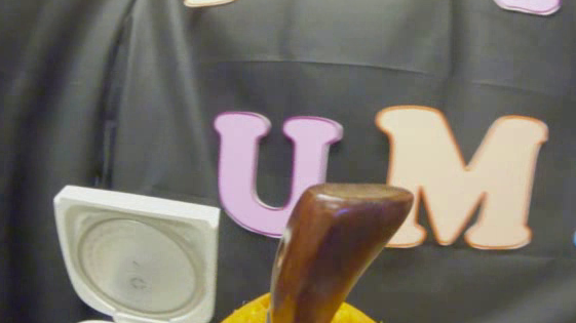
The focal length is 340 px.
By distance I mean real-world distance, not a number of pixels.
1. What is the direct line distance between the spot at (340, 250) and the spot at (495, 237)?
~25.9 in
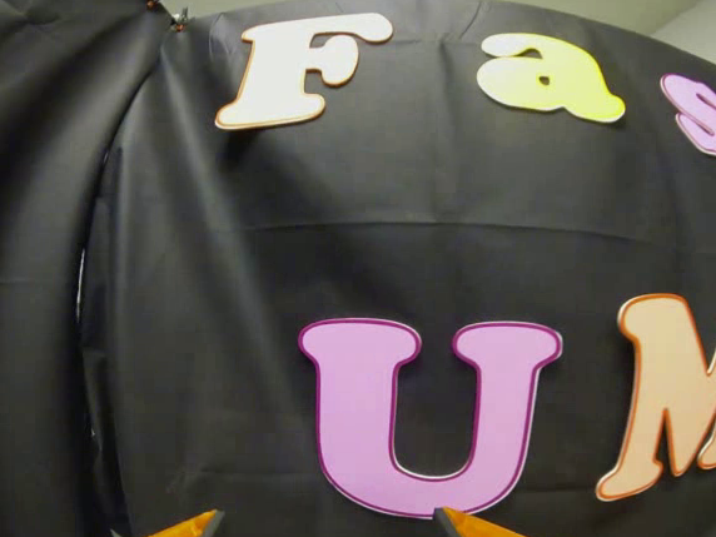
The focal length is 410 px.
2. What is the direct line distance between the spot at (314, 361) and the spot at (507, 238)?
~12.0 in
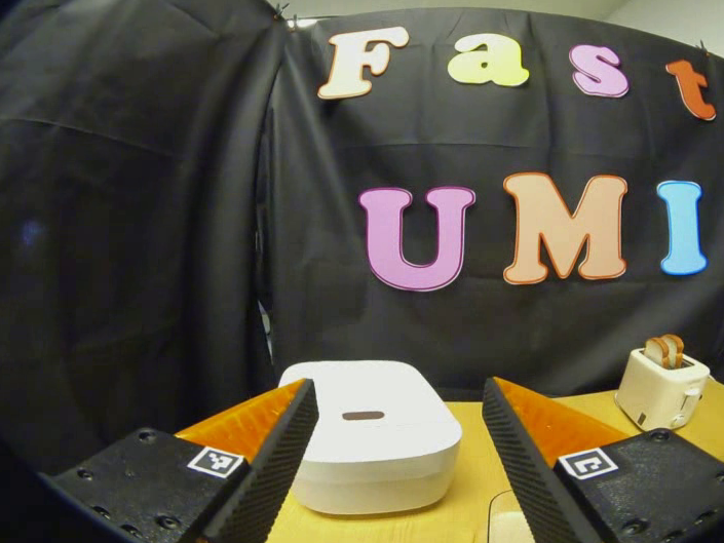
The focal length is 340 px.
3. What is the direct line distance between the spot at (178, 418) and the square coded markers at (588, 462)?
~31.5 in
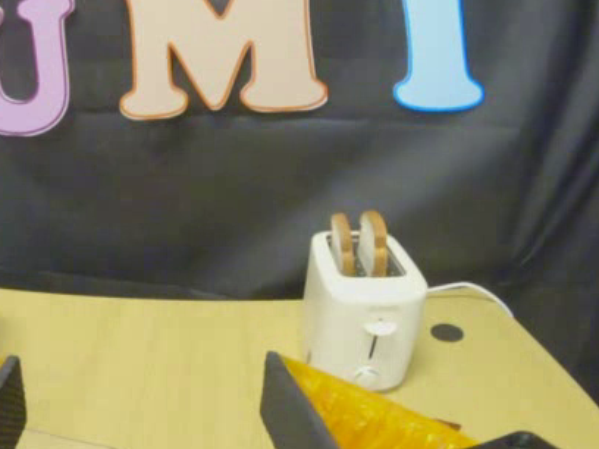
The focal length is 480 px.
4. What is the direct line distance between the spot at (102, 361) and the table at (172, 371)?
~4.0 in
